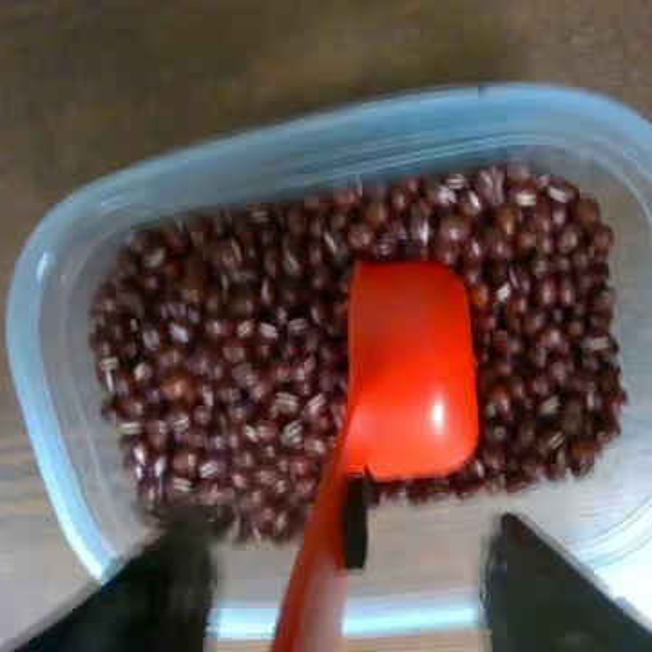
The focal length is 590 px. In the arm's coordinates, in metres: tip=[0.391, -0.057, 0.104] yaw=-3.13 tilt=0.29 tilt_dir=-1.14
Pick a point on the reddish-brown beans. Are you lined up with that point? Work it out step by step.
Reddish-brown beans: pixel (218, 363)
Spot straight below the gripper: (355, 539)
Gap right in the picture ≈ -0.042 m
Gap up in the picture ≈ 0.015 m
Picture right, in the arm's axes = (cos(yaw), sin(yaw)) = (cos(-3.13), sin(-3.13)) = (-1.000, -0.012)
Picture up, in the arm's axes = (-sin(yaw), cos(yaw)) = (0.012, -1.000)
Move = gap right × picture right + gap up × picture up = -0.042 × (-1.000, -0.012) + 0.015 × (0.012, -1.000) = (0.042, -0.014) m
Goal = tip + move = (0.391, -0.057) + (0.042, -0.014) = (0.433, -0.071) m
Distance to move = √(0.042² + (-0.014)²) = 0.044 m
Lined up (within 0.02 m)? 0.044 ≥ 0.02, so no
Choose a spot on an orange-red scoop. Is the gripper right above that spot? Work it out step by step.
Orange-red scoop: pixel (413, 363)
Spot straight below the gripper: (355, 539)
Gap right in the picture ≈ 0.007 m
Gap up in the picture ≈ 0.020 m
Picture right, in the arm's axes = (cos(yaw), sin(yaw)) = (cos(-3.13), sin(-3.13)) = (-1.000, -0.012)
Picture up, in the arm's axes = (-sin(yaw), cos(yaw)) = (0.012, -1.000)
Move = gap right × picture right + gap up × picture up = 0.007 × (-1.000, -0.012) + 0.020 × (0.012, -1.000) = (-0.007, -0.020) m
Goal = tip + move = (0.391, -0.057) + (-0.007, -0.020) = (0.384, -0.077) m
Distance to move = √((-0.007)² + (-0.020)²) = 0.021 m
Lined up (within 0.02 m)? 0.021 ≥ 0.02, so no
